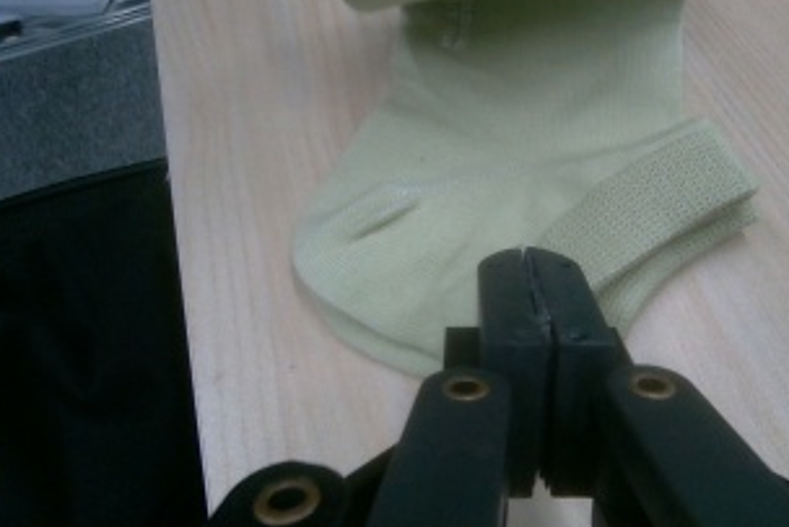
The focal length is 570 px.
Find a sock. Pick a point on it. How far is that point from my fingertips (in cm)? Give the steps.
Where the fingertips would meet: pixel (516, 290), depth ≈ 11.2 cm
Sock: pixel (528, 146), depth ≈ 14.5 cm
Forward = object depth − fingertip depth = 14.5 − 11.2 = 3.3 cm
Right of the fingertips ≈ 0.6 cm
Down from the fingertips ≈ -3.5 cm
Distance = √(forward² + right² + down²) = √(3.3² + 0.6² + (-3.5)²) = 4.8 cm
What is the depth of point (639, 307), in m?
0.12
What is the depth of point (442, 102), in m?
0.15
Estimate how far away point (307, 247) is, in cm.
13.4
